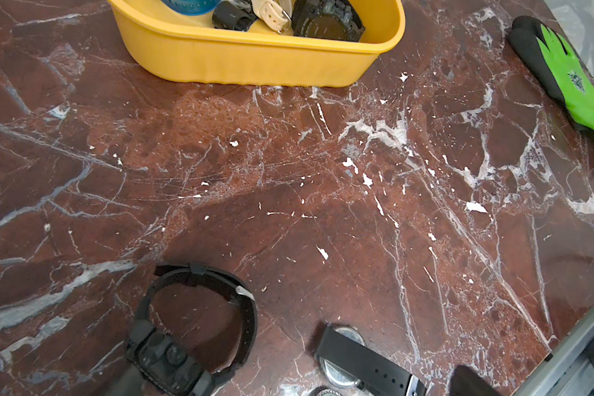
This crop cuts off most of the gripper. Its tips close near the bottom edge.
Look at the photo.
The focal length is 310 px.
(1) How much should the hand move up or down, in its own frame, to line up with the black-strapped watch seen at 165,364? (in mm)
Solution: 47mm down.
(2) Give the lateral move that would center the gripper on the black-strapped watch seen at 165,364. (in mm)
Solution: 67mm to the left.
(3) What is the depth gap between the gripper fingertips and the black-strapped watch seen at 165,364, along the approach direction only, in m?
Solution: 0.042m.
